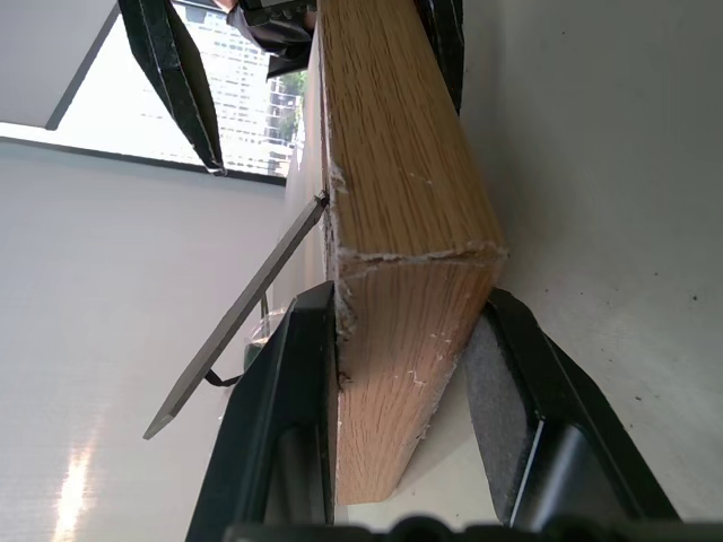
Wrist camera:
<question>I'd like the distance from the camera to pixel column 216, row 157. Use centimetres. No need to be exact.</question>
<answer>15 cm from the camera.</answer>
<question>What's the camera's distance to pixel column 551, row 344? Use centimetres. No need to be exact.</question>
<answer>Approximately 8 cm.</answer>
<question>Pixel column 393, row 197 and pixel column 241, row 426: distance? Use centimetres. No need to be exact.</question>
<answer>Just about 4 cm.</answer>
<question>how far past pixel column 393, row 197 is pixel column 414, row 475, depth-wise
Use centimetres. No need to be exact.</question>
<answer>Roughly 11 cm farther from the camera.</answer>
<question>Length of the straight line joining pixel column 551, row 344 and pixel column 414, row 475? Use centimetres. No need to be exact.</question>
<answer>Around 13 cm, point to point.</answer>
